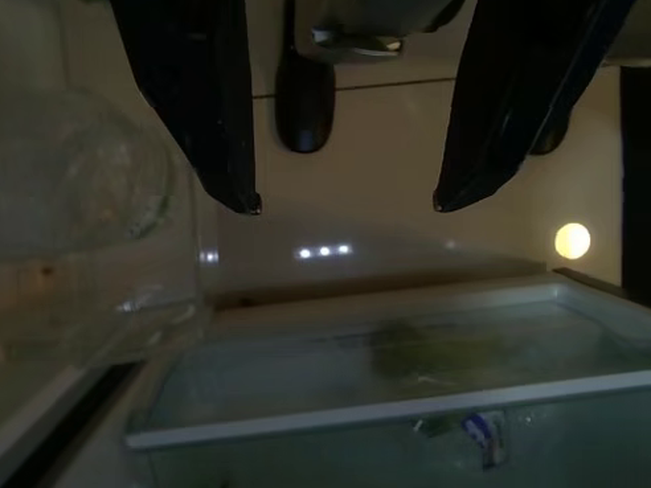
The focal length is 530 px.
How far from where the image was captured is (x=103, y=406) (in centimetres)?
41.6

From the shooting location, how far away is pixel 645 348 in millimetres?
464

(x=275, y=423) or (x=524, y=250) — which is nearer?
(x=275, y=423)

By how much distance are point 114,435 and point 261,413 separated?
0.116 m

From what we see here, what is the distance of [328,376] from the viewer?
19.44 inches

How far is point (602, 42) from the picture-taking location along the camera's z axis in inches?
2.70

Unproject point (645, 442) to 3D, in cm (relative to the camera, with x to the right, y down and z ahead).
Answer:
(29.4, 18.2, 47.7)

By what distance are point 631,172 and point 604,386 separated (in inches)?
15.96

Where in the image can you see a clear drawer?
(416, 388)

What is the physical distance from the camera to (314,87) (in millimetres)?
650

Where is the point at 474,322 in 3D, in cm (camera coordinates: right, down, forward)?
(16.9, 8.9, 59.7)

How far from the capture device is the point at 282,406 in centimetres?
43.6

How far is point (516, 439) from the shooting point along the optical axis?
565 mm

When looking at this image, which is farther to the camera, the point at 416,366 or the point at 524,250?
the point at 524,250

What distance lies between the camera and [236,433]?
0.411 m

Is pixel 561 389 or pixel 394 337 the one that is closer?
pixel 561 389

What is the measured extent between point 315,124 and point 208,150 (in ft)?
1.941

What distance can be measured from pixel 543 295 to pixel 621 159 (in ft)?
0.763
